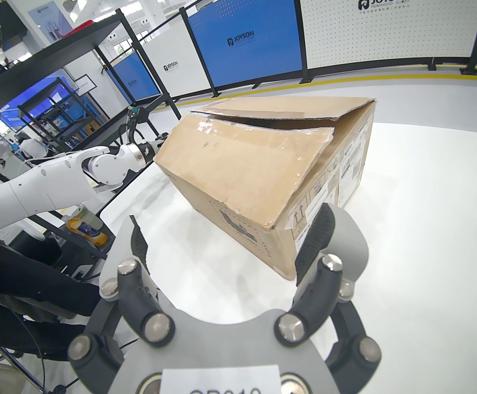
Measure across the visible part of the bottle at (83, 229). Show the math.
True span: about 18.7 cm
Endpoints: (67, 220), (105, 243)
Span in pixels = sqrt((105 - 67)^2 + (243 - 220)^2) = 44 px
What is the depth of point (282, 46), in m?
1.97
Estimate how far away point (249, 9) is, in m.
1.82
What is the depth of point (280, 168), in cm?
19.2
